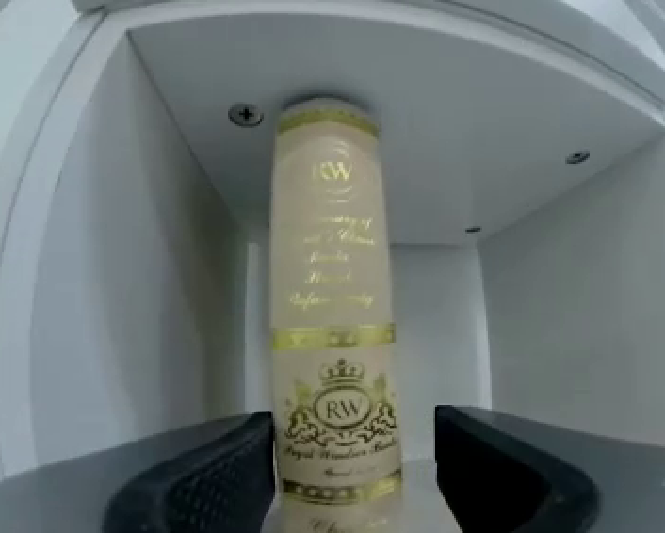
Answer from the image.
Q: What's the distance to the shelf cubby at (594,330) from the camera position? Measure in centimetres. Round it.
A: 14
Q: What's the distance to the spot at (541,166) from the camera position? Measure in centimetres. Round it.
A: 15
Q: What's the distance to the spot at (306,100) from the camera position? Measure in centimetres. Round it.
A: 11
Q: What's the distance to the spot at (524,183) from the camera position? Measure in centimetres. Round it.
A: 17
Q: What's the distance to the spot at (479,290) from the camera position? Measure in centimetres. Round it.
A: 27
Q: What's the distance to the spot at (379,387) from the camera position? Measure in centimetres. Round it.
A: 8
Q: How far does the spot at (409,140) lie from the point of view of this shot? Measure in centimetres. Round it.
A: 14
